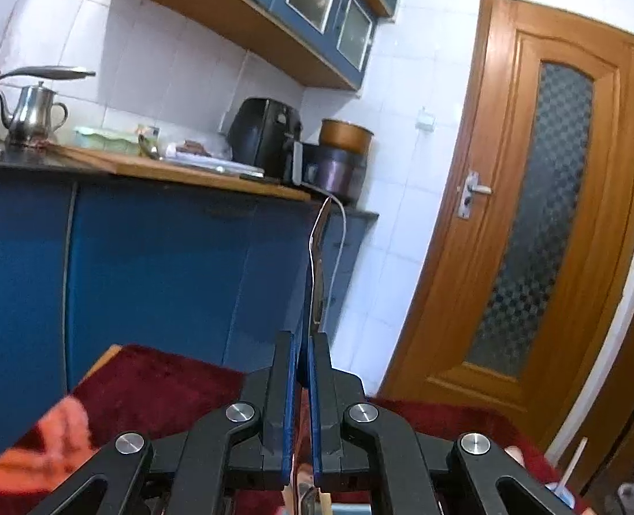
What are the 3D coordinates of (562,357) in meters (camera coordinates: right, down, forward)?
(0.993, 0.408, 1.151)

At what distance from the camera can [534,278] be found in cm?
120.0

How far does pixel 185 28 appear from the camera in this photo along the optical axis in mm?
977

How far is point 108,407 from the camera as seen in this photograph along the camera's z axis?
27.5cm

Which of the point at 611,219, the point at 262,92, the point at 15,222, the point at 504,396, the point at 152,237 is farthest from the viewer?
the point at 262,92

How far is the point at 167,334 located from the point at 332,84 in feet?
4.332

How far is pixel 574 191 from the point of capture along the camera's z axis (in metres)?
1.106

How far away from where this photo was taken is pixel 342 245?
1.382 meters

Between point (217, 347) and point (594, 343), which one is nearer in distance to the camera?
point (217, 347)

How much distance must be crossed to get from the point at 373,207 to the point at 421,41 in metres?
0.820

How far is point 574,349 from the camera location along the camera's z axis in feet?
3.703

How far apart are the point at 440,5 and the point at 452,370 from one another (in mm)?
1649

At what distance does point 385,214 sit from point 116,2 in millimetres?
1320

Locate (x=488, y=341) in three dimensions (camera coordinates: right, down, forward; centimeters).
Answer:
(68.6, 34.0, 128.8)

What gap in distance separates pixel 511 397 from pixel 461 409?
1055mm

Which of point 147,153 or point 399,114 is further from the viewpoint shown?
point 399,114

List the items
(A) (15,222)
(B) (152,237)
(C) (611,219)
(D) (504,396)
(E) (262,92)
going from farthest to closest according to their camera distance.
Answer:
(E) (262,92) → (D) (504,396) → (C) (611,219) → (B) (152,237) → (A) (15,222)

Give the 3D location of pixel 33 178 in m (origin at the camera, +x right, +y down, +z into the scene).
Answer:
(-0.404, -0.111, 0.382)

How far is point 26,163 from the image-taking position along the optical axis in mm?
357

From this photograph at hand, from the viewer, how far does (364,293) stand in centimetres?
159.0

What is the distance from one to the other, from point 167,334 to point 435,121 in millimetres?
1301

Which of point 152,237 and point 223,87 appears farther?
point 223,87

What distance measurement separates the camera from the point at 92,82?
79.3 centimetres
